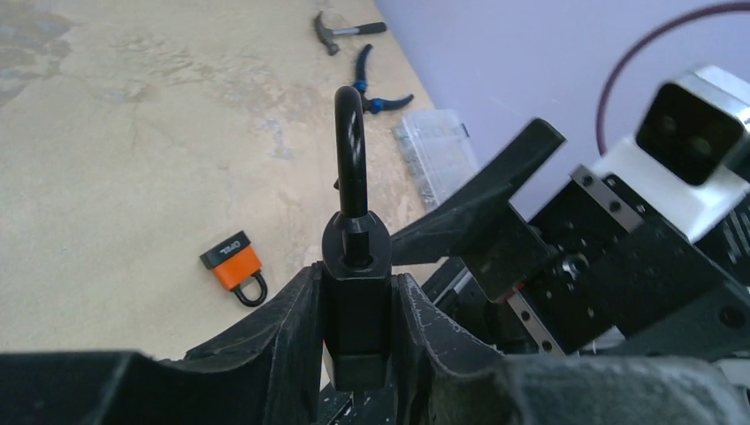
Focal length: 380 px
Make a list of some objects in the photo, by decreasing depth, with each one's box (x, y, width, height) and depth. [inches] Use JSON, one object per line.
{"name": "clear plastic box", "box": [393, 110, 85, 102], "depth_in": 23.6}
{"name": "blue and black pliers", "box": [352, 44, 62, 70], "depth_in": 22.5}
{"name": "hammer", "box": [313, 12, 74, 44], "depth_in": 22.1}
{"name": "orange and black padlock", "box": [200, 231, 68, 76], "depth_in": 14.2}

